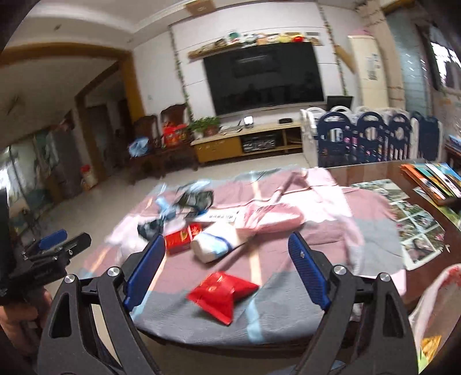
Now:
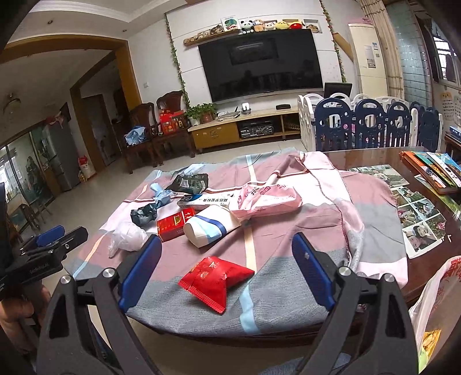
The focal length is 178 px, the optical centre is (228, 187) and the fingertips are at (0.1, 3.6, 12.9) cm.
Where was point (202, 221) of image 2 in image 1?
[209, 238]
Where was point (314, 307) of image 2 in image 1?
[316, 317]
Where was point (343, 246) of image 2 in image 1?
[343, 261]
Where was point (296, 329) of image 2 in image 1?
[300, 338]
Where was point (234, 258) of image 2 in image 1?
[239, 273]
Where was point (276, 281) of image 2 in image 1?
[280, 294]
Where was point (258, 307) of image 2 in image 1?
[264, 319]
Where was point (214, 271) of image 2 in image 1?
[221, 285]
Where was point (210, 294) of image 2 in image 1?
[218, 307]
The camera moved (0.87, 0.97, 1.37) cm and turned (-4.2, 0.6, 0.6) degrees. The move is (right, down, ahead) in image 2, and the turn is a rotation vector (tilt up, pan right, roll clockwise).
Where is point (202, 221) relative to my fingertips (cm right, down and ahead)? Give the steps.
In image 1: (209, 238)
Lens distortion: small
Corrected for the turn = (209, 238) rotated by (4.2, -0.6, -0.6) degrees = (208, 224)
Shift in x = 208 - 202 = 6 px, too small to triangulate
Estimated depth ≈ 31.3 cm
Right of the camera ≈ -4.5 cm
Down from the camera ≈ 6.2 cm
From the fingertips = (right, down, depth) - fingertips = (-4.5, 6.2, 31.3) - (0.1, 3.6, 12.9) = (-4.6, 2.6, 18.4) cm
Between the fingers? no
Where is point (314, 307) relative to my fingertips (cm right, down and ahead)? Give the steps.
In image 1: (316, 317)
Lens distortion: too large to triangulate
Estimated depth ≈ 13.8 cm
Right of the camera ≈ 9.1 cm
Down from the camera ≈ 12.6 cm
From the fingertips = (right, down, depth) - fingertips = (9.1, 12.6, 13.8) - (0.1, 3.6, 12.9) = (9.0, 9.0, 0.9) cm
Between the fingers? no
